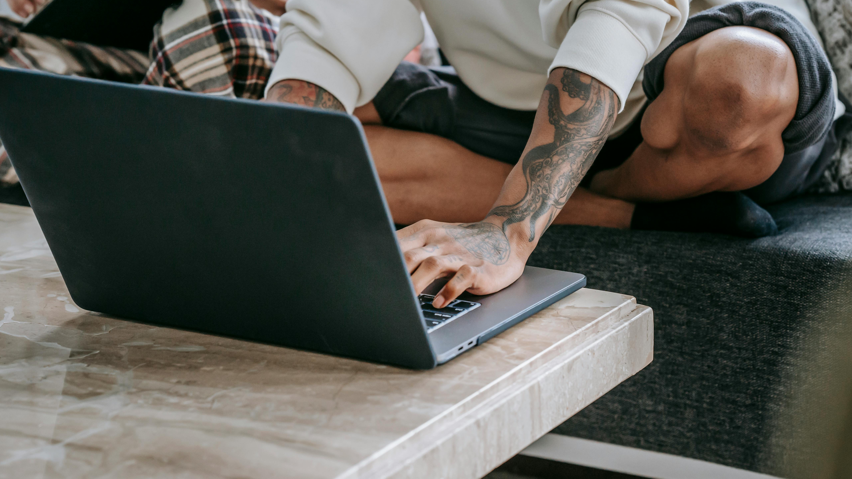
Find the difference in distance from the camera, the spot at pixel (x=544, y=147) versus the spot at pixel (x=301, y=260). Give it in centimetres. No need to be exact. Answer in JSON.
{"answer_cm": 39}

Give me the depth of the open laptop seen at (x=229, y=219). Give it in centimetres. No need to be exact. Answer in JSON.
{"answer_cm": 73}

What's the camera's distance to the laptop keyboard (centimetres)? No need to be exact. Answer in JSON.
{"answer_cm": 84}

